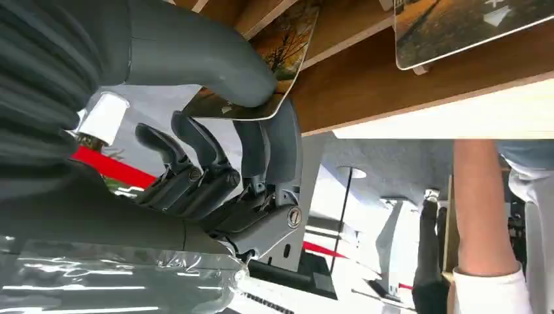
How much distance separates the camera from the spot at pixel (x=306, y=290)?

Estimated at 872 mm.

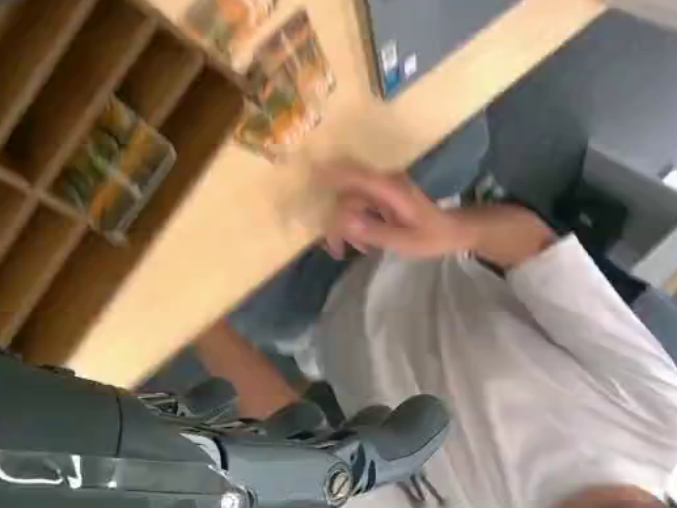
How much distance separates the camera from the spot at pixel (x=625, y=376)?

Estimated at 605 mm.

